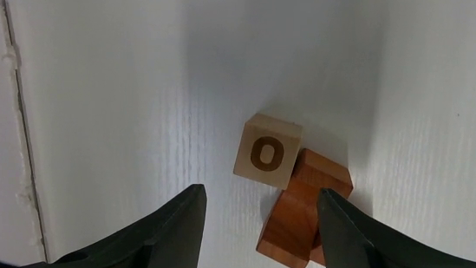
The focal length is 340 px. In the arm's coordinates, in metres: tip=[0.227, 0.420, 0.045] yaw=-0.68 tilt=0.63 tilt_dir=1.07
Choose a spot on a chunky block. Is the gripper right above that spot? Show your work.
Chunky block: pixel (270, 140)
Going straight down, the gripper lands at: (266, 174)
Error right in the image ≈ 0.002 m
Error up in the image ≈ 0.018 m
Image right, in the arm's axes = (cos(yaw), sin(yaw)) = (cos(-0.68), sin(-0.68)) = (0.778, -0.629)
Image up, in the arm's axes = (-sin(yaw), cos(yaw)) = (0.629, 0.778)
Move = error right × image right + error up × image up = 0.002 × (0.778, -0.629) + 0.018 × (0.629, 0.778) = (0.013, 0.013) m
New position = tip + move = (0.227, 0.420) + (0.013, 0.013) = (0.240, 0.433) m
Length of the move = √(0.013² + 0.013²) = 0.018 m
Lined up (within 0.02 m)? 0.018 < 0.02, so yes
